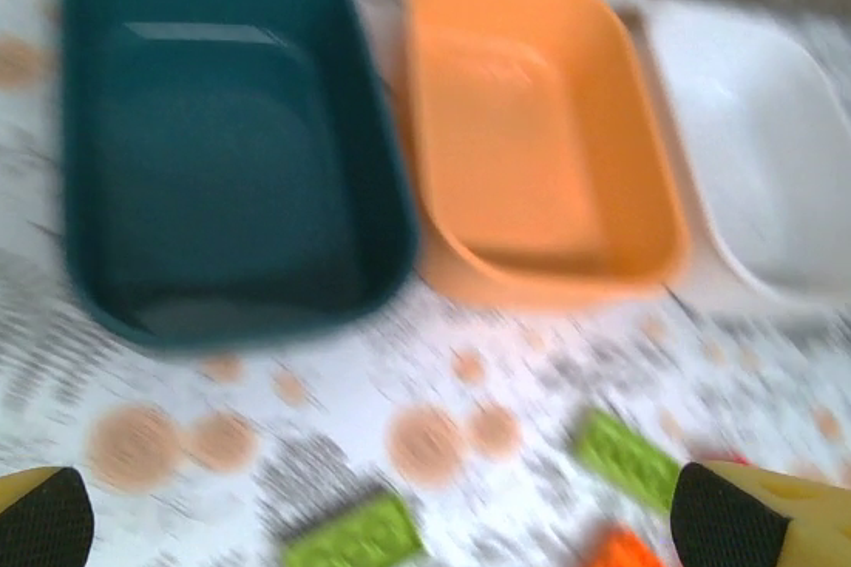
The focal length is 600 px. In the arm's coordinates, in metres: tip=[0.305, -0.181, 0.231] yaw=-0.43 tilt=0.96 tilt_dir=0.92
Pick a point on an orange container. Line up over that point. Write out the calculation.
Orange container: at (545, 193)
Going straight down, the gripper lands at: (242, 554)
Gap right in the picture ≈ 0.186 m
Gap up in the picture ≈ 0.225 m
Picture right, in the arm's axes = (cos(yaw), sin(yaw)) = (cos(-0.43), sin(-0.43)) = (0.909, -0.417)
Picture up, in the arm's axes = (-sin(yaw), cos(yaw)) = (0.417, 0.909)
Move = gap right × picture right + gap up × picture up = 0.186 × (0.909, -0.417) + 0.225 × (0.417, 0.909) = (0.263, 0.127) m
New position = tip + move = (0.305, -0.181) + (0.263, 0.127) = (0.568, -0.054) m
Length of the move = √(0.263² + 0.127²) = 0.292 m
Lined up before moving (within 0.02 m)? 0.292 ≥ 0.02, so no
